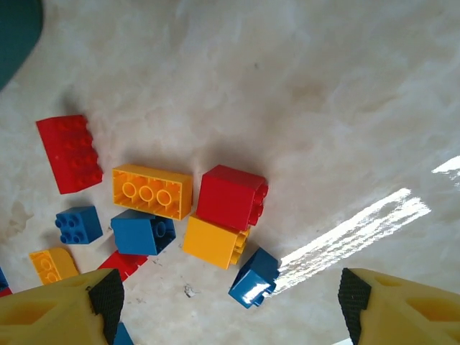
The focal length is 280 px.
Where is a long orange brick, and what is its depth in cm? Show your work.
Position in the image: (152, 190)
Edges: (112, 184), (192, 198)
Span in pixels = √((192 - 112)² + (198 - 184)²) = 81 px
Actual span ≈ 6.6 cm
Depth = focal length · actual span / span in pixels = 280 · 6.6 / 81 = 22.8 cm
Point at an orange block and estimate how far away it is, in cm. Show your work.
Position in the image: (214, 242)
Edges: (184, 237), (242, 250)
Span in pixels = √((242 - 184)² + (250 - 237)²) = 59 px
Actual span ≈ 4.5 cm
Depth = focal length · actual span / span in pixels = 280 · 4.5 / 59 = 21.4 cm
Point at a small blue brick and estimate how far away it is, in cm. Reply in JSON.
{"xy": [254, 277], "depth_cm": 20.2}
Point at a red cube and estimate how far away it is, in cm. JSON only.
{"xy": [231, 197], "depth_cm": 19.1}
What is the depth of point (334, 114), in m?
0.19
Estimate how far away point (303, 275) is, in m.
0.22
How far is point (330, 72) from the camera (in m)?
0.18
